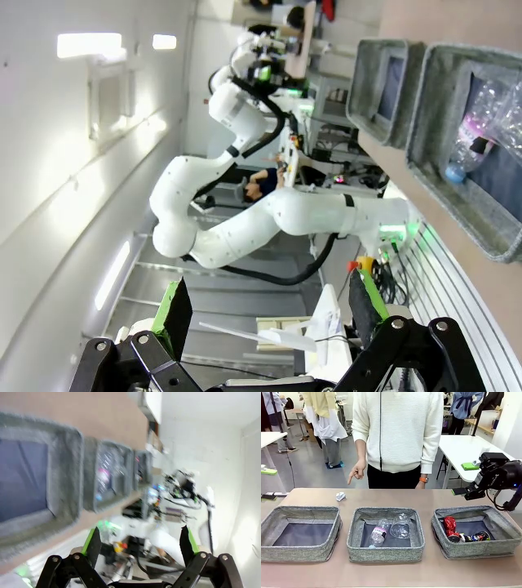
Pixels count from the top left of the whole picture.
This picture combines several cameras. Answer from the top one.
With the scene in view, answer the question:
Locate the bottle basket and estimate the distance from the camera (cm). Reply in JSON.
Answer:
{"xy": [424, 107], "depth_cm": 42.4}

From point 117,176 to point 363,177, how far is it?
2477 mm

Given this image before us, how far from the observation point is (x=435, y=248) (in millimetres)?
641

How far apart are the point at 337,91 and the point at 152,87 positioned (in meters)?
2.64

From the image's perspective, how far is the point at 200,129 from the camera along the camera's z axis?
5259 millimetres

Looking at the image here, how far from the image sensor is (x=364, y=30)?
275.1cm

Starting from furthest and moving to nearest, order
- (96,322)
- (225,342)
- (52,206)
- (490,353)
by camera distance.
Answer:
1. (225,342)
2. (96,322)
3. (52,206)
4. (490,353)

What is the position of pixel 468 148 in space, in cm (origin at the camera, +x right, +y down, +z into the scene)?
(28.9, -7.4, 33.6)

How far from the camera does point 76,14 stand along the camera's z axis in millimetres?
1680

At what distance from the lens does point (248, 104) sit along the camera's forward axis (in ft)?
2.67

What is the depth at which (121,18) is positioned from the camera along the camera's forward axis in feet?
7.87

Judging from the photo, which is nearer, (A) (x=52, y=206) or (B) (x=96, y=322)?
(A) (x=52, y=206)

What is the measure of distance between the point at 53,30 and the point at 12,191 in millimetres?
1144

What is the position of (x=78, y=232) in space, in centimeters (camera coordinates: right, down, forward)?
(-156.9, 26.2, 225.2)

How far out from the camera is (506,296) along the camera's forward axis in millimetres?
277

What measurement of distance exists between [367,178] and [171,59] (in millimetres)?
3428

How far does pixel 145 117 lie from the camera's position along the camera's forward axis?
3494 millimetres

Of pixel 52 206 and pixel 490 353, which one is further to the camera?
pixel 52 206
